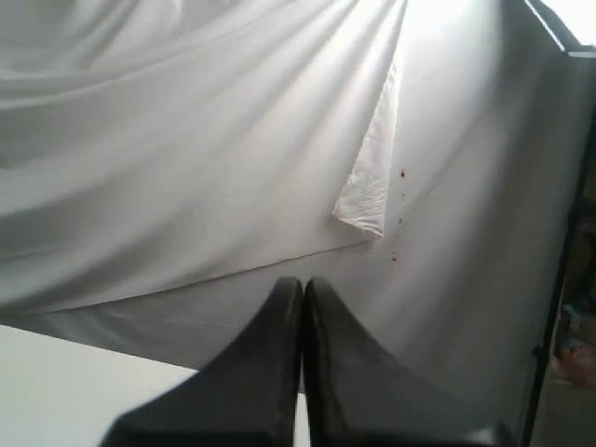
I need to know if pixel [63, 142] is closer than 200 cm to the camera.
Options: Yes | No
=> Yes
How far does the camera sit from pixel [98, 354]?
Options: 164 cm | 85 cm
=> 85 cm
Is pixel [407, 307] less than 90 cm away from where the picture was taken?
Options: No | Yes
=> No
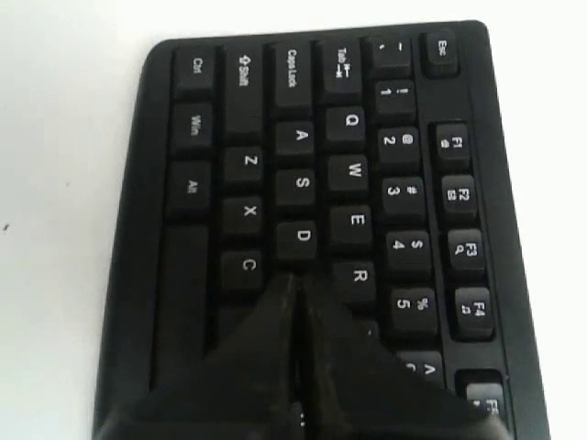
I need to know if pixel [185, 41] is closer than 34 cm to the camera.
Options: Yes | No
=> Yes
How far does the camera sit from pixel [145, 300]?
Options: 39 cm | 25 cm | 15 cm
=> 15 cm
Is pixel [53, 108] less than 40 cm away from where the picture was taken?
Options: No | Yes
=> Yes
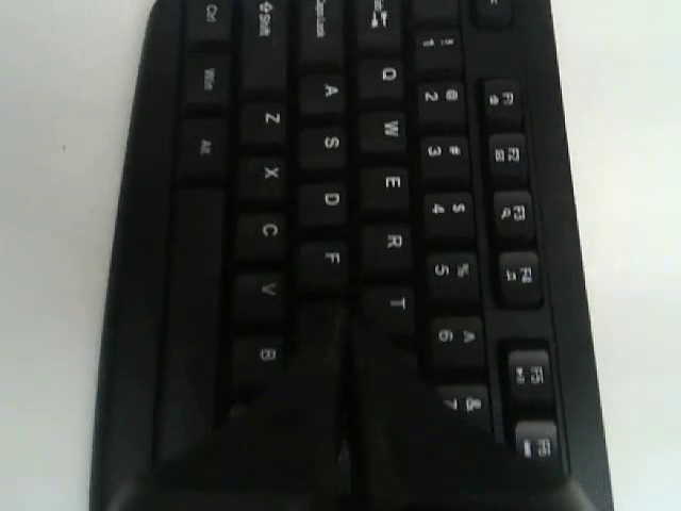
I need to know if pixel [251, 335] is closer than 30 cm to the camera.
Options: No | Yes
=> Yes
How far does the camera sit from pixel [95, 338]?
Options: 12 cm | 24 cm | 17 cm
=> 17 cm
Is pixel [130, 43] less than 14 cm away from where the picture was taken?
Options: No | Yes
=> No
